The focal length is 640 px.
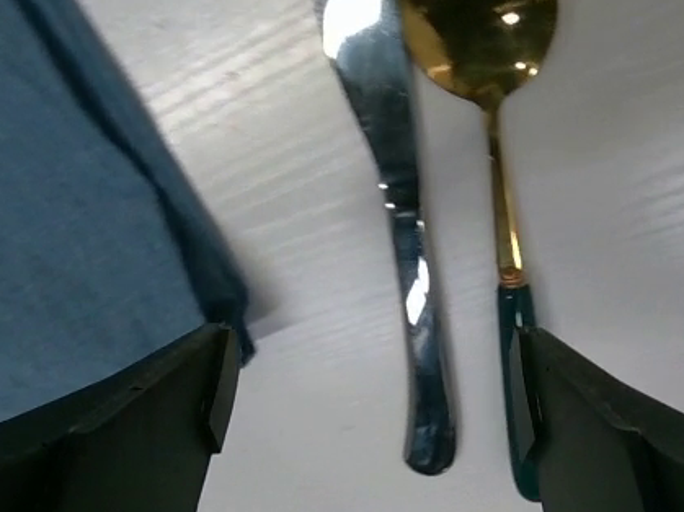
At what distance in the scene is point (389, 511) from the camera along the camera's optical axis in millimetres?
256

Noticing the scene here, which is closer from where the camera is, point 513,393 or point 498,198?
point 498,198

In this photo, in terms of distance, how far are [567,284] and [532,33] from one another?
0.255ft

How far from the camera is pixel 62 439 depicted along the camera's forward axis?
0.086 meters

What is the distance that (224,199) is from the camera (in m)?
0.210

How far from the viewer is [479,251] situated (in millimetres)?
198

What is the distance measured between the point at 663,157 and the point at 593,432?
11.1cm

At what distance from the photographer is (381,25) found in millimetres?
174

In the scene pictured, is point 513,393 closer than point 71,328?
Yes

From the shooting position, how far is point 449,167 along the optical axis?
0.614 feet

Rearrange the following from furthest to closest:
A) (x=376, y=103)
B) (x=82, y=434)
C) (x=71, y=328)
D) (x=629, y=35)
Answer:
(x=71, y=328) > (x=376, y=103) > (x=629, y=35) > (x=82, y=434)

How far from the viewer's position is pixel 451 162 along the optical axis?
0.611 feet

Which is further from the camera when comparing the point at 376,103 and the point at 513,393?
the point at 513,393

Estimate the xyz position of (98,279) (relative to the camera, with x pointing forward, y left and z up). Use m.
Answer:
(0.221, 0.081, -0.008)

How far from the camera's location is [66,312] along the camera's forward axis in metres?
0.229

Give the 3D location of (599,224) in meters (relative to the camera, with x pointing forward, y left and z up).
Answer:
(0.185, -0.077, 0.010)

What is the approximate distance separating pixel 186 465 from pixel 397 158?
10.5cm

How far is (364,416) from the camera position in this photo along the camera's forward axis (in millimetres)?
237

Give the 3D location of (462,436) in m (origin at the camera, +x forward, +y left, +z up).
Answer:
(0.231, -0.044, -0.066)

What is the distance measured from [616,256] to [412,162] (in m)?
0.068

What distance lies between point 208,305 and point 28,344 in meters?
0.076

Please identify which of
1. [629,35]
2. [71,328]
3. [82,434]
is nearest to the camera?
[82,434]

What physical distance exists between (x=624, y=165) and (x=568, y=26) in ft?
0.138
